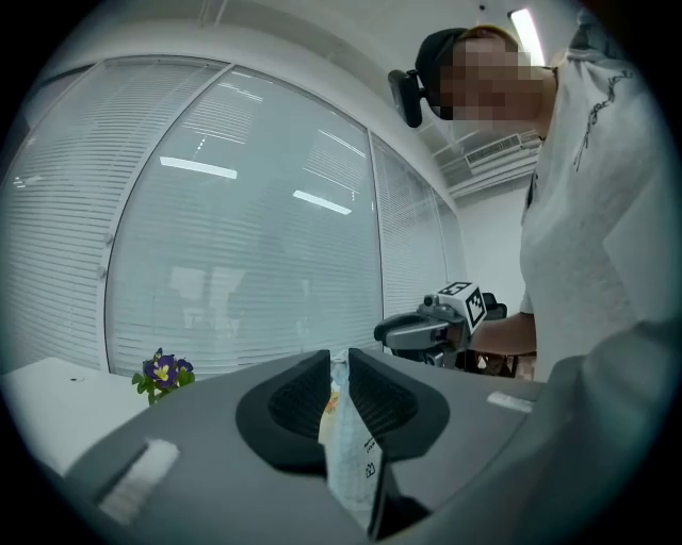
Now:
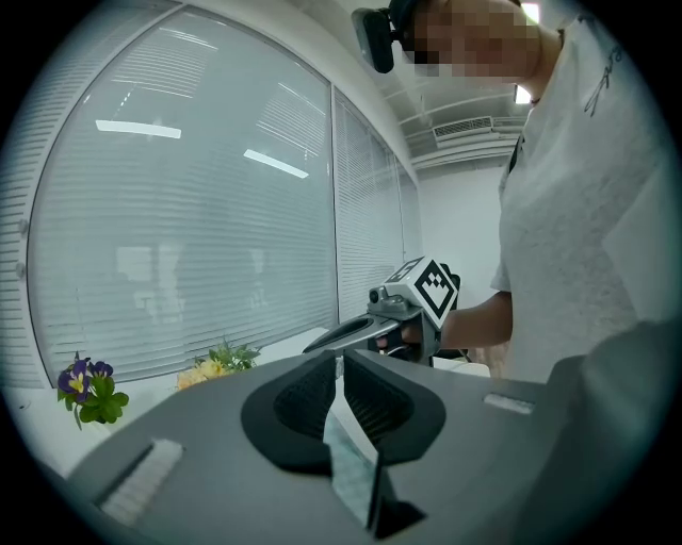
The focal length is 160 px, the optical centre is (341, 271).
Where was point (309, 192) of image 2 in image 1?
[354, 227]
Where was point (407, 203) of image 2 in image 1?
[447, 232]
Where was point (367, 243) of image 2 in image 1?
[409, 273]
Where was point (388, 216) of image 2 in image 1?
[429, 246]
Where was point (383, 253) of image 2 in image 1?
[425, 283]
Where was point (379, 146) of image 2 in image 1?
[416, 179]
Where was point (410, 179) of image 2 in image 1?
[449, 208]
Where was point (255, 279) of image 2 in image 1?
[310, 304]
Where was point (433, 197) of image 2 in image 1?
[473, 223]
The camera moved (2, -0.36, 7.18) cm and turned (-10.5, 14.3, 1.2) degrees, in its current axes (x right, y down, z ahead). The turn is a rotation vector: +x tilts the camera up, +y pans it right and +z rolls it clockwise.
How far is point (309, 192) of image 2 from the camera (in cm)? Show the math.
Same point in image 1: (354, 227)
Lens distortion: small
With the camera's turn undone = (354, 227) rotated by (10.5, -14.3, -1.2) degrees = (312, 193)
Shift in x = 312 - 309 = 3 px, too small to triangulate
Depth by eye ~ 65.4 cm
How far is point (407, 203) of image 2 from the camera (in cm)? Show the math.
Same point in image 1: (447, 232)
Lens distortion: too large to triangulate
Depth by eye ~ 181.2 cm
